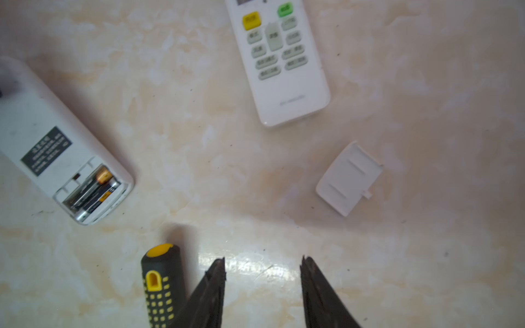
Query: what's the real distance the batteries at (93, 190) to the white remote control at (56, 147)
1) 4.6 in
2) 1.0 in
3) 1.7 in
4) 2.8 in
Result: 3)
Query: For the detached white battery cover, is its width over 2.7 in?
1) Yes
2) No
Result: 2)
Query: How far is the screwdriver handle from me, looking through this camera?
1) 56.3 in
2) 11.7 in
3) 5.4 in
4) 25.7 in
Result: 3)
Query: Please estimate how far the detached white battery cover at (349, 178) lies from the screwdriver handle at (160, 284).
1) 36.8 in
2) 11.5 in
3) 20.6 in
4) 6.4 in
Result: 4)
